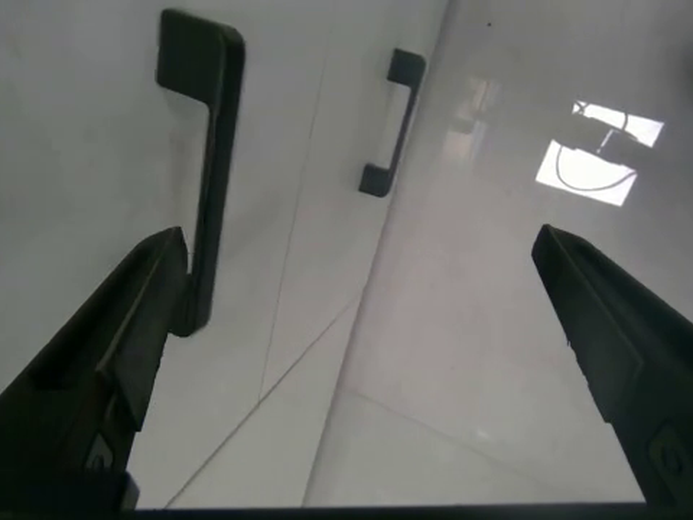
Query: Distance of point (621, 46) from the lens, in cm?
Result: About 47 centimetres
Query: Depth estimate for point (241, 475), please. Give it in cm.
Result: About 39 centimetres
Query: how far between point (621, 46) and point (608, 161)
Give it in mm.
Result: About 106 millimetres
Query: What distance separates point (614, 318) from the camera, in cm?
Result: About 10 centimetres
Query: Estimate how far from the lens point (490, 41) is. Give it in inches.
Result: About 20 inches
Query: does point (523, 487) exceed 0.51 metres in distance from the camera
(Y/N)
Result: Y
